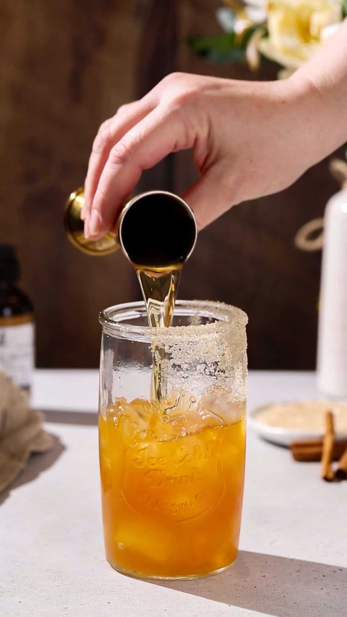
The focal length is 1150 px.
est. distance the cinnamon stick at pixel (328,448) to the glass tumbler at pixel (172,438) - 20 cm.
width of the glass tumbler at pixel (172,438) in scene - 7 cm.
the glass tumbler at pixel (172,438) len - 14 cm.
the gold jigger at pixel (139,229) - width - 4 cm.
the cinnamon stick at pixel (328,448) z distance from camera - 73 cm.
